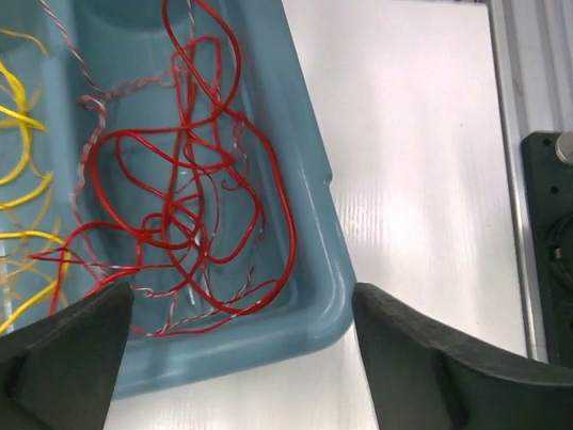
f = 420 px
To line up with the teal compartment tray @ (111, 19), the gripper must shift left.
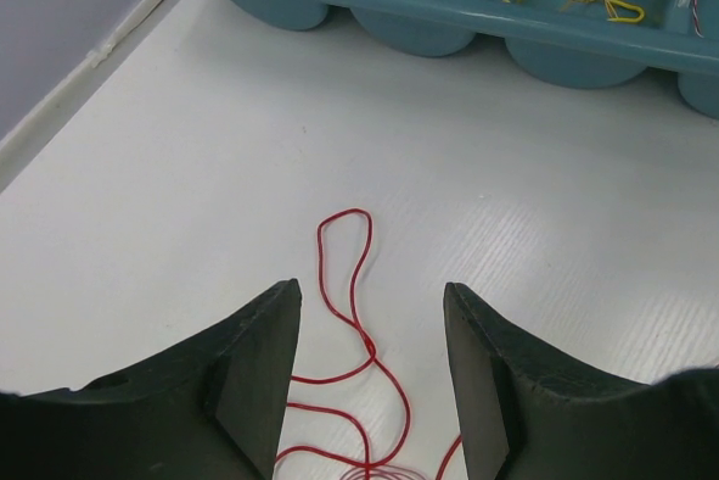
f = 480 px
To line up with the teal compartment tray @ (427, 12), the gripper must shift right.
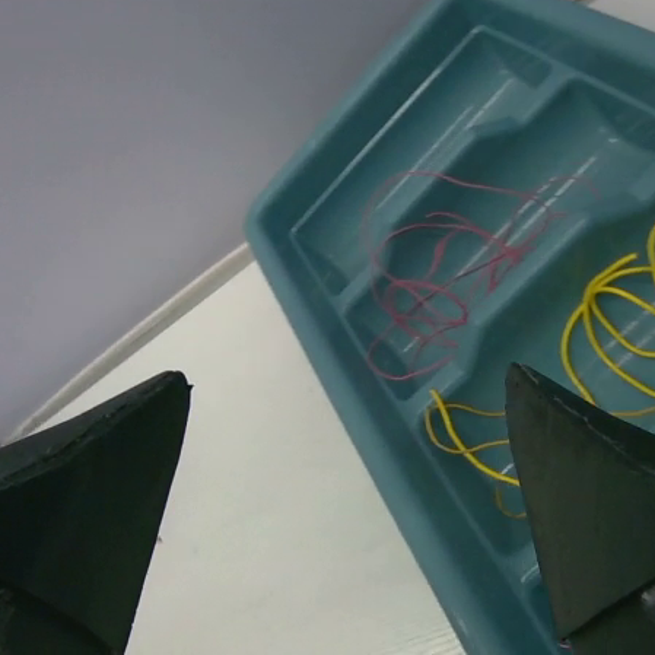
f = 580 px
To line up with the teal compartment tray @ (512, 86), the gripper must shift right.
